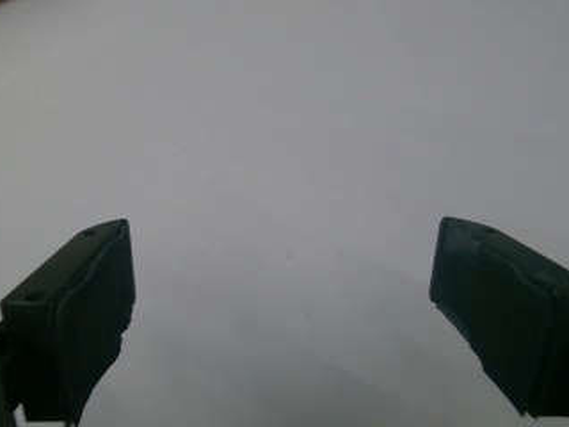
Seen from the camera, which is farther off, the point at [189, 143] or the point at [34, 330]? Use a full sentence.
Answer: Of the point at [189, 143] and the point at [34, 330], the more remote from the camera is the point at [189, 143].
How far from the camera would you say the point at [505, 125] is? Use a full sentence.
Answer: The estimated depth of the point at [505, 125] from the camera is 21.7 cm.
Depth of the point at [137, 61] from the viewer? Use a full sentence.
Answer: In this image, the depth of the point at [137, 61] is roughly 25.6 cm.
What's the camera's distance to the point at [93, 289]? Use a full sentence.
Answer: The camera is separated from the point at [93, 289] by 7.0 cm.
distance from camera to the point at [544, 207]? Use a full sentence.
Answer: The estimated depth of the point at [544, 207] from the camera is 17.8 cm.
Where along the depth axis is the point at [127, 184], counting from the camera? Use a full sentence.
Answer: The camera is separated from the point at [127, 184] by 17.9 cm.
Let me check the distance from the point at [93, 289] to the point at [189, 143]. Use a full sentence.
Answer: Going straight from the point at [93, 289] to the point at [189, 143] covers 14.0 cm.
